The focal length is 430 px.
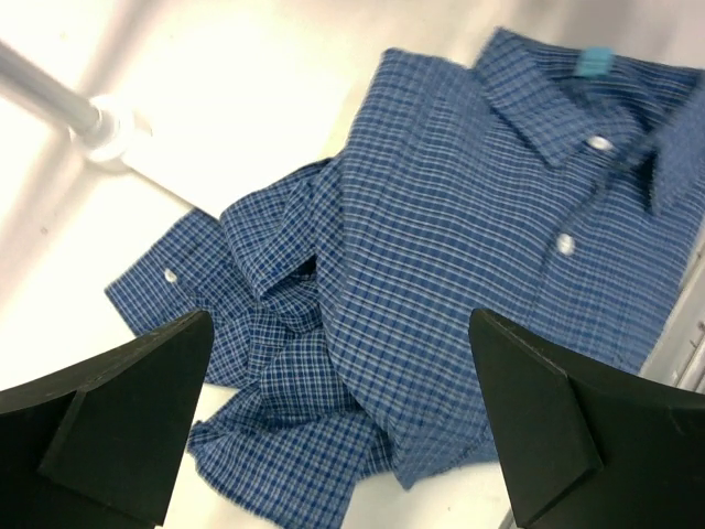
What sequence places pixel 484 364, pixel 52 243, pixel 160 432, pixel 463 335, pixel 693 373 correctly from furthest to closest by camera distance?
1. pixel 52 243
2. pixel 693 373
3. pixel 463 335
4. pixel 484 364
5. pixel 160 432

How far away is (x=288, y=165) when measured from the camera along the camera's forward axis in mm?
356

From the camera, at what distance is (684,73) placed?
0.31 m

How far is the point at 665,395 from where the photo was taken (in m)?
0.07

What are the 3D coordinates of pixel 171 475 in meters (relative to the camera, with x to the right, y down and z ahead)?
(-0.049, 0.059, 0.116)

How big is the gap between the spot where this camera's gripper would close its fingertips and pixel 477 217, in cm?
15.0

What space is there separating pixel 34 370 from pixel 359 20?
1.343 feet

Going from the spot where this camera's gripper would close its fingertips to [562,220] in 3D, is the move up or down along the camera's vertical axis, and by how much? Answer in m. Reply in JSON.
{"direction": "up", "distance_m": 0.044}

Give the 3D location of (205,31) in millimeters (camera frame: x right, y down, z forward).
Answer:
(-125, -203, 373)

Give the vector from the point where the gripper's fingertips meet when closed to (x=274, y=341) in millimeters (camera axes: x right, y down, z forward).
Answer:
(-47, 39, 156)

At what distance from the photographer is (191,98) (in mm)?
370

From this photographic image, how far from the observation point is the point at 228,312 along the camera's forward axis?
334mm

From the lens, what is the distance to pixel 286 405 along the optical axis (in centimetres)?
27.9

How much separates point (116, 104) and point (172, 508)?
33.5 centimetres

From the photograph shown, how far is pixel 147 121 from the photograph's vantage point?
14.52 inches

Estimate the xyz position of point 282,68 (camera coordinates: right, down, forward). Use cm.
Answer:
(-5.6, -16.5, 36.3)

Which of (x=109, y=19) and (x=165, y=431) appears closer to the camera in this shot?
(x=165, y=431)

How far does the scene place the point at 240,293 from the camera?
33.4cm

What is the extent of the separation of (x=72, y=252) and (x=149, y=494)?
0.33m

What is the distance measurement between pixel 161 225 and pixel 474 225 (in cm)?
25.7

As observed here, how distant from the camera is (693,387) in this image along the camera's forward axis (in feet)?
1.04

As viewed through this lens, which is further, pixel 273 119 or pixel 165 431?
pixel 273 119

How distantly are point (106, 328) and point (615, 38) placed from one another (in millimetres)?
485

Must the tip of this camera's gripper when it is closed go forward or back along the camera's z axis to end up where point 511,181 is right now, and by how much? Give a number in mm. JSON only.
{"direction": "forward", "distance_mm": 129}

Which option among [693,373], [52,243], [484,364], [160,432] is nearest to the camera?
[160,432]

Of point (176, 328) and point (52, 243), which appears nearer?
point (176, 328)

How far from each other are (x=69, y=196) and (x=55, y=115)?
0.309ft
